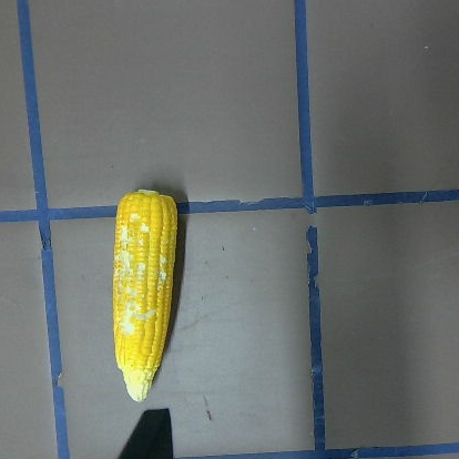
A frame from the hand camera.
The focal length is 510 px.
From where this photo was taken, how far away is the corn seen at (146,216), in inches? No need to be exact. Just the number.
16

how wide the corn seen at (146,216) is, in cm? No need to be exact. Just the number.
5

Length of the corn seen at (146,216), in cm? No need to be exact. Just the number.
18

